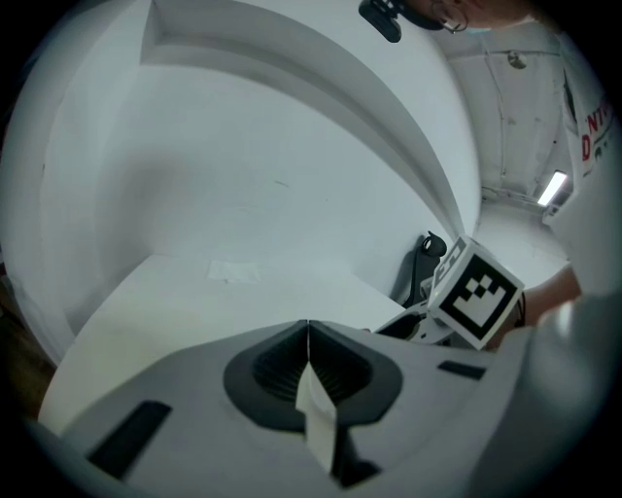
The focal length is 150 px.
**Question:** Distance of the surface at <207, 282> from the lens? I need it in cm.
**Answer:** The z-distance from the camera to the surface at <207, 282> is 30.3 cm.

**Question:** The surface at <227, 334> — depth? I need it in cm.
**Answer:** In camera coordinates, the surface at <227, 334> has a depth of 20.3 cm.

**Question:** what is distance of the surface at <328, 257> to the camera
I need it in cm.
**Answer:** The range from the camera to the surface at <328, 257> is 60.9 cm.

**Question:** Tell me the distance from the viewpoint to the surface at <263, 155>. I need it in cm.
**Answer:** The distance from the camera to the surface at <263, 155> comes out to 37.5 cm.

